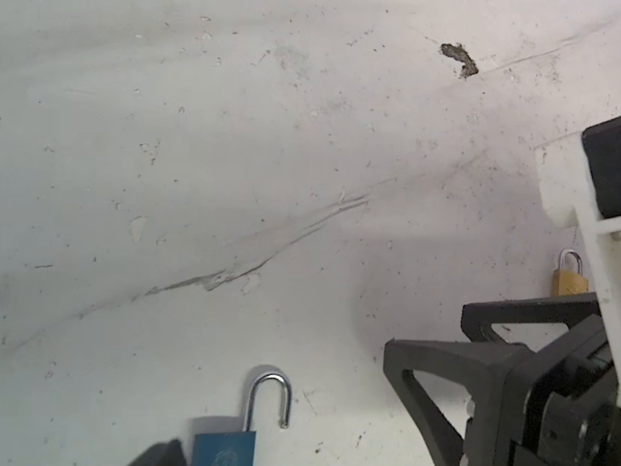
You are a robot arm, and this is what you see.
Input: Give me the range from the camera to the spot at pixel (x=602, y=378). I need it in inches. Round it. Just the number.
Output: 6
Input: Give me the range from the camera to the brass padlock located at (x=570, y=279). I need it in inches. Round it. Just the number.
Output: 12
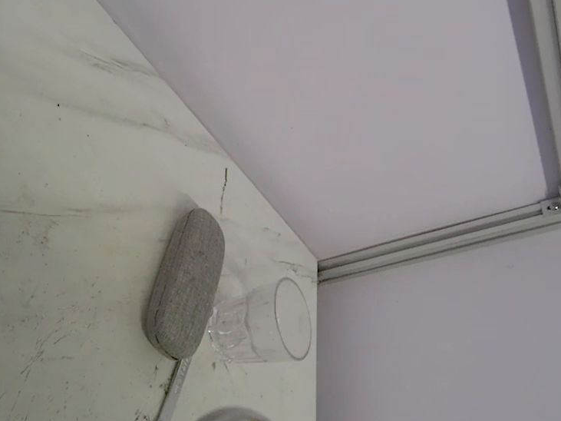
Input: Give me the range from the camera to the spot at pixel (x=20, y=21). I need it in inches. Round it. Just the number.
Output: 17
Input: Give me the range from the camera to the spot at pixel (x=213, y=136). I need it in inches. Round it. Just the number.
Output: 28
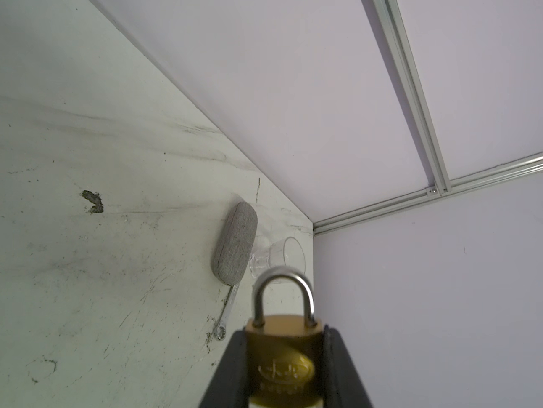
Input: Give me the range from the camera to the brass padlock located at (x=286, y=369). I need it in inches. Round it. Just the number.
Output: 3
Input: Give me the range from the camera to the spot at pixel (x=143, y=66). I need it in inches. Round it. Just the number.
Output: 20
